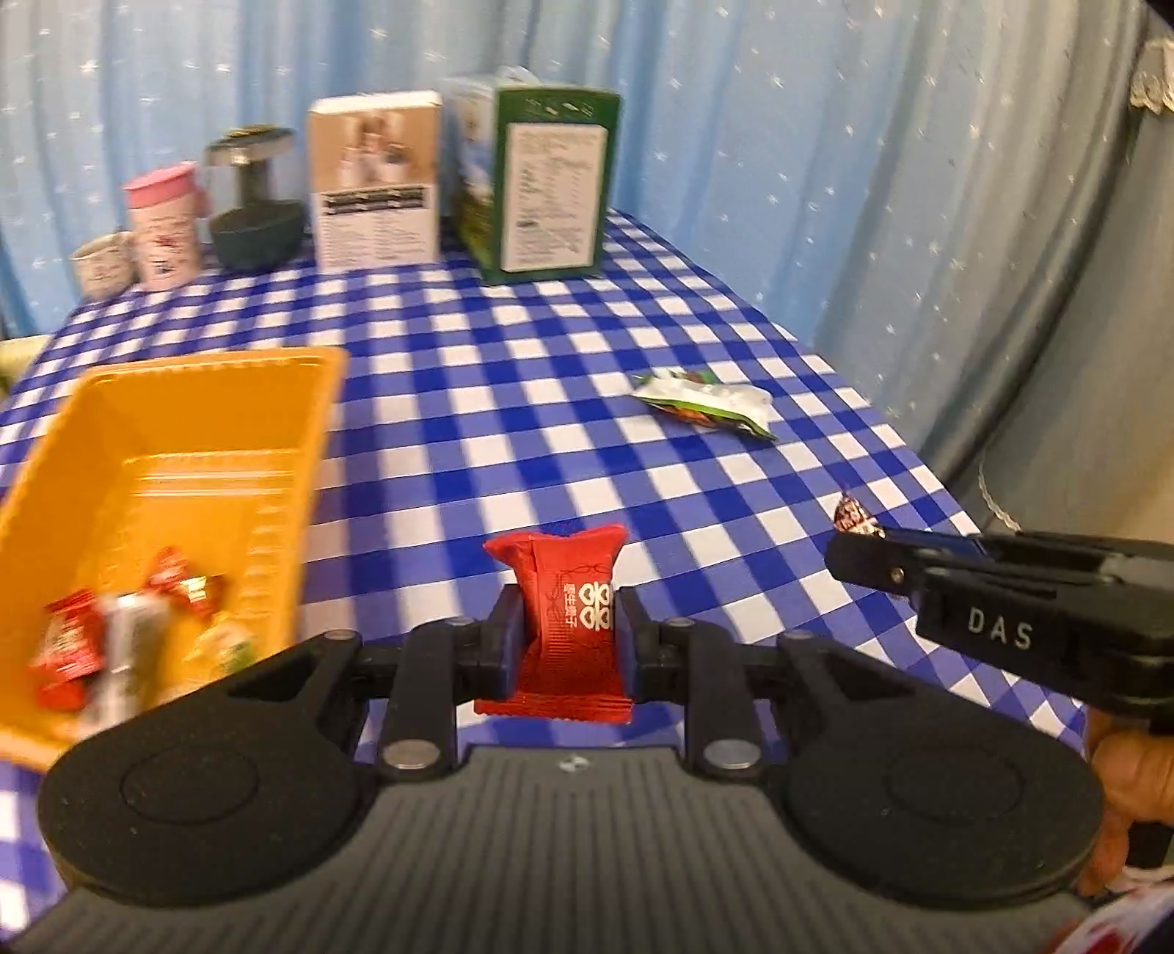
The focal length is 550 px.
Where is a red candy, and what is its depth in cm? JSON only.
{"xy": [565, 624], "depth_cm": 14.3}
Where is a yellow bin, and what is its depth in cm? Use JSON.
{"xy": [219, 410], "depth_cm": 31.2}
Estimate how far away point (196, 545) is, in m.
0.274
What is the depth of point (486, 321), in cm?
47.6
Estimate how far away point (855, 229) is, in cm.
88.8
